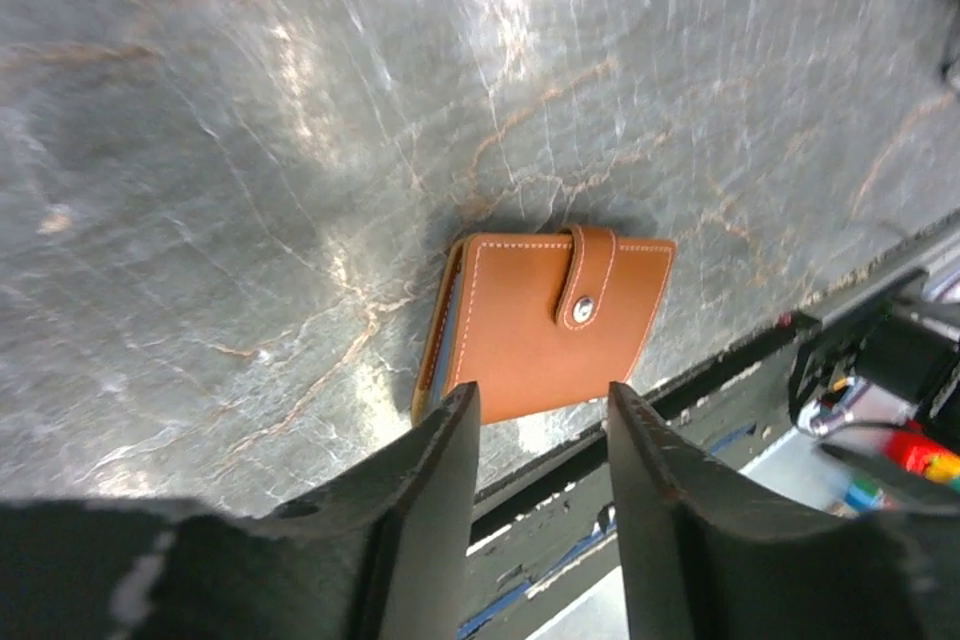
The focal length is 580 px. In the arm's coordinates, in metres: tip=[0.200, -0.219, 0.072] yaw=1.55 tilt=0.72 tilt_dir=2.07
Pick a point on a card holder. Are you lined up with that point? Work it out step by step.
Card holder: at (547, 306)
Spot straight below the gripper: (444, 313)
Gap right in the picture ≈ 0.038 m
Gap up in the picture ≈ -0.009 m
Picture right, in the arm's axes = (cos(yaw), sin(yaw)) = (cos(1.55), sin(1.55)) = (0.021, 1.000)
Picture up, in the arm's axes = (-sin(yaw), cos(yaw)) = (-1.000, 0.021)
Move = gap right × picture right + gap up × picture up = 0.038 × (0.021, 1.000) + (-0.009) × (-1.000, 0.021) = (0.010, 0.038) m
Goal = tip + move = (0.200, -0.219) + (0.010, 0.038) = (0.210, -0.181) m
Length of the move = √(0.010² + 0.038²) = 0.039 m
Lined up (within 0.02 m)? 0.039 ≥ 0.02, so no
